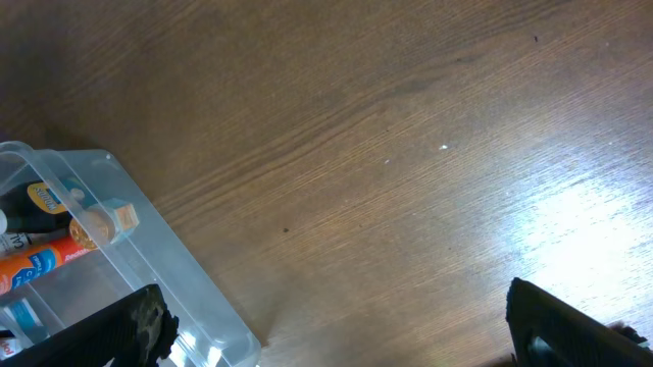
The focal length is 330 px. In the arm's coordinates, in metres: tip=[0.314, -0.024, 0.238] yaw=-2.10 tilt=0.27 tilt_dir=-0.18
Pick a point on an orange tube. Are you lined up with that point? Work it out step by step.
Orange tube: at (23, 266)
Where the gripper would land: (348, 175)
Error right in the image: about -0.277 m
Error up in the image: about -0.072 m
Image right, in the arm's axes = (cos(yaw), sin(yaw)) = (cos(-2.10), sin(-2.10)) = (-0.505, -0.863)
Image up, in the arm's axes = (-sin(yaw), cos(yaw)) = (0.863, -0.505)
Move = error right * image right + error up * image up = -0.277 * (-0.505, -0.863) + (-0.072) * (0.863, -0.505) = (0.078, 0.275) m
New position = tip + move = (0.314, -0.024) + (0.078, 0.275) = (0.392, 0.251) m
Distance to move = sqrt(0.078^2 + 0.275^2) = 0.286 m
Lined up (within 0.02 m)? 0.286 >= 0.02, so no
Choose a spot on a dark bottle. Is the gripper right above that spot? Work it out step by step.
Dark bottle: at (35, 213)
Where the gripper would land: (348, 175)
Error right in the image: about -0.289 m
Error up in the image: about -0.031 m
Image right, in the arm's axes = (cos(yaw), sin(yaw)) = (cos(-2.10), sin(-2.10)) = (-0.505, -0.863)
Image up, in the arm's axes = (-sin(yaw), cos(yaw)) = (0.863, -0.505)
Move = error right * image right + error up * image up = -0.289 * (-0.505, -0.863) + (-0.031) * (0.863, -0.505) = (0.119, 0.265) m
New position = tip + move = (0.314, -0.024) + (0.119, 0.265) = (0.433, 0.241) m
Distance to move = sqrt(0.119^2 + 0.265^2) = 0.290 m
Lined up (within 0.02 m)? 0.290 >= 0.02, so no
